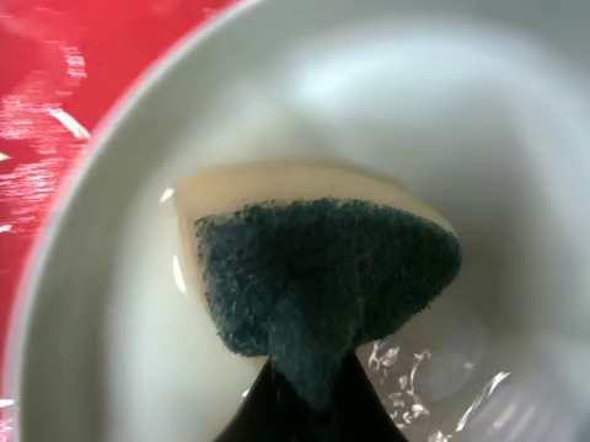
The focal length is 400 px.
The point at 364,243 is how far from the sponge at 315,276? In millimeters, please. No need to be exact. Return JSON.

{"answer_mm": 12}

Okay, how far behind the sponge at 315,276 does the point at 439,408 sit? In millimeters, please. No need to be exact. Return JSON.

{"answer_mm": 33}

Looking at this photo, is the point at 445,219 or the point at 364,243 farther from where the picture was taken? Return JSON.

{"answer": "point at 445,219"}

